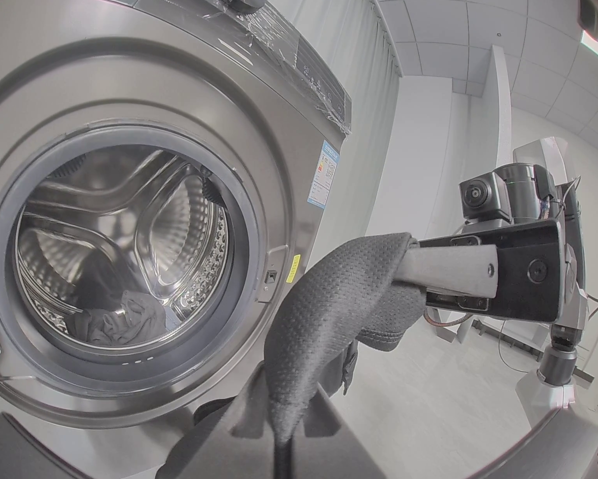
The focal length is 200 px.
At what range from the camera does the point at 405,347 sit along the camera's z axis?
114.2 centimetres

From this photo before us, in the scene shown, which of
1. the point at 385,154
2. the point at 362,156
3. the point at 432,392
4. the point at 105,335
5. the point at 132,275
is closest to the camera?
the point at 105,335

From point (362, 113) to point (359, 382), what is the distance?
6.480 ft

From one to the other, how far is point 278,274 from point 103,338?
1.149 ft

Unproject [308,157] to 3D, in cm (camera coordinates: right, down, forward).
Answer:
(1.6, -12.8, 30.5)

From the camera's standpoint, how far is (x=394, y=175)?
2.393m

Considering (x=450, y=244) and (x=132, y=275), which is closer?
(x=450, y=244)

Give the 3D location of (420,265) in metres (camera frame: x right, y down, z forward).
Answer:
(0.050, 0.010, 0.077)

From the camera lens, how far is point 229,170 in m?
0.212

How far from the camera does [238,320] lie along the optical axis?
0.293 m

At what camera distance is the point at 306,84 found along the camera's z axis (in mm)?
242

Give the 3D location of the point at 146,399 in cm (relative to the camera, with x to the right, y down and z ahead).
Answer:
(-21.6, 23.0, 18.8)

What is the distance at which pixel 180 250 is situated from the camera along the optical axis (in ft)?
1.562

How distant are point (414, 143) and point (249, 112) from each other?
9.139 feet

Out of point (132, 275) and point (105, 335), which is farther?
point (132, 275)

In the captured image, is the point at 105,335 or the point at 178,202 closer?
the point at 105,335

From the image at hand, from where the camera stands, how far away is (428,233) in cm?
227.1

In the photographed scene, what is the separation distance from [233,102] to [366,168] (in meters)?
2.069

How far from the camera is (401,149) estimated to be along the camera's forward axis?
235.2 centimetres

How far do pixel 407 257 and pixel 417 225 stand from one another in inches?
102.05

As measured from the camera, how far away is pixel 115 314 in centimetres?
30.5

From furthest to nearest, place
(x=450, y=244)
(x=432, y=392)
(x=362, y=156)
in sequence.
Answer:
(x=362, y=156) > (x=432, y=392) > (x=450, y=244)

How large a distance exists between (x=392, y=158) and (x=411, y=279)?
2798mm
